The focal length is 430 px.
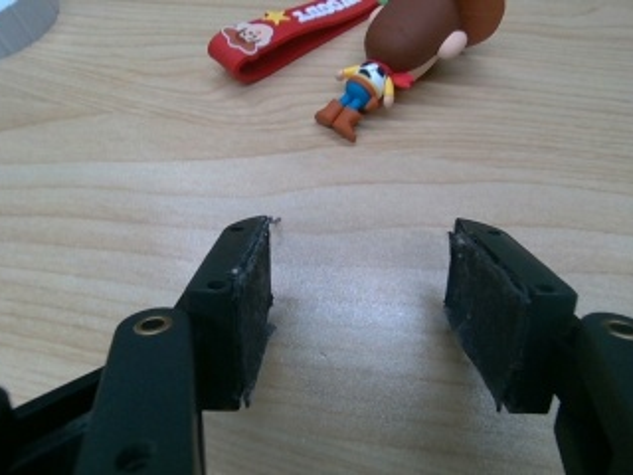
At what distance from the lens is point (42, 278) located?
0.397 ft

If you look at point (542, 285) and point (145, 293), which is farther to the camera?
point (145, 293)

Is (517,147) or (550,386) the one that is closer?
(550,386)

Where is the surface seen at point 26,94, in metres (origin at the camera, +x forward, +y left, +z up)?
(0.161, 0.108, 0.053)

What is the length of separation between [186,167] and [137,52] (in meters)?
0.066

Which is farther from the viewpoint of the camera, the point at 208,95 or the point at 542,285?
the point at 208,95

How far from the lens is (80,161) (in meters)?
0.143

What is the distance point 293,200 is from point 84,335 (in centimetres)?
6.7

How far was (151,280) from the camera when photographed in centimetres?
11.9

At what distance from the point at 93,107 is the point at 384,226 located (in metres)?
0.113

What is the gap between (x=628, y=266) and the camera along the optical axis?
4.56 inches

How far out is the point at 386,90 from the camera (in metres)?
0.139

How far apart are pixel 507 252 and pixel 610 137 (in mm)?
94

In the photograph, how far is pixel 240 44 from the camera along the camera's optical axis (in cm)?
14.8

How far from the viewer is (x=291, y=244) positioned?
123 millimetres

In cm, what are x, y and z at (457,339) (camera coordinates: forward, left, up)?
(10.7, -3.6, -2.6)

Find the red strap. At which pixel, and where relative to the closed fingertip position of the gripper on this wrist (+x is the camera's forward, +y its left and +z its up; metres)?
(289, 30), offset (0.044, 0.021, 0.081)

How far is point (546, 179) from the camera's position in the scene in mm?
132
